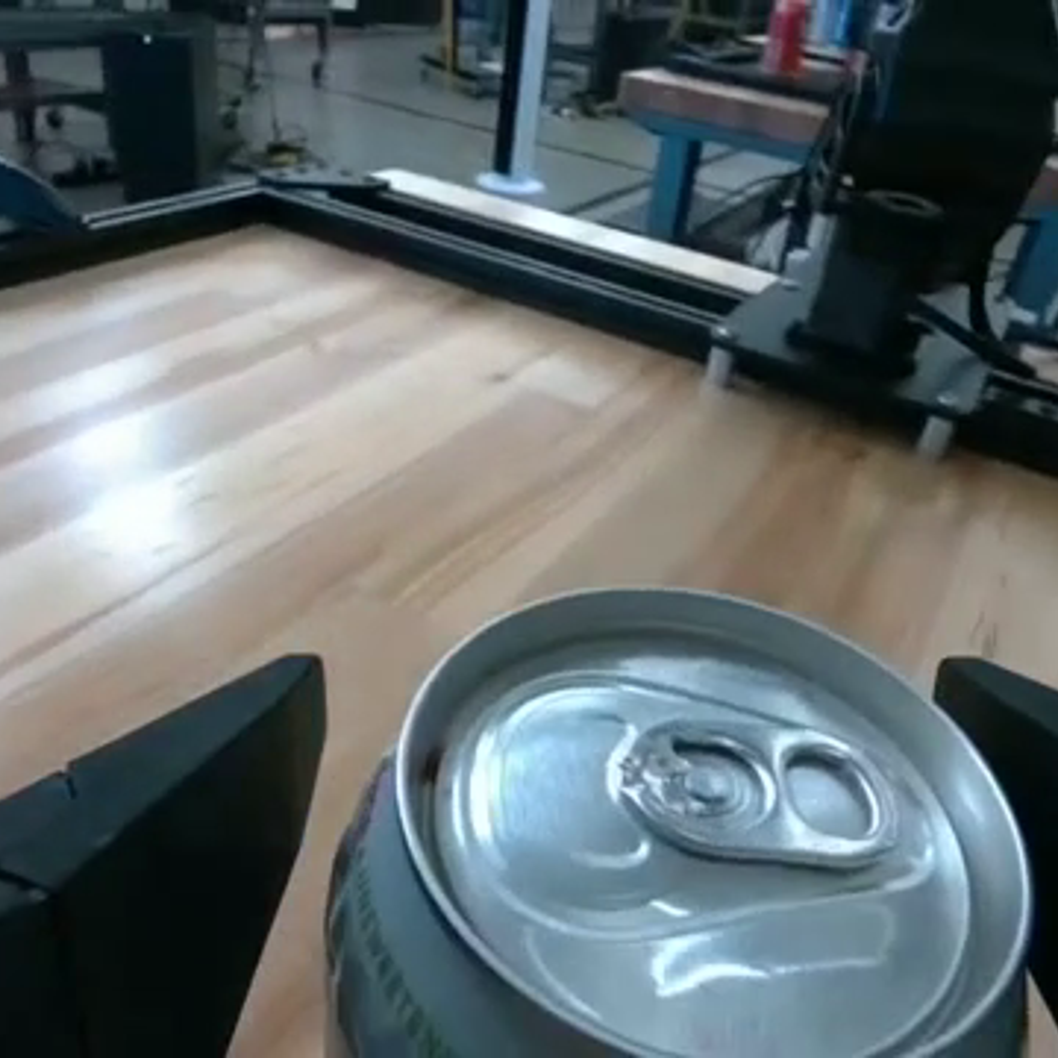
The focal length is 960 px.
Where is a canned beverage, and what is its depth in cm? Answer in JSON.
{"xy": [680, 853], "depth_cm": 8.1}
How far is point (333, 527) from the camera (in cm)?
32.5
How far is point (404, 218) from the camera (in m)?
0.609
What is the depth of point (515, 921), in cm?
7.4
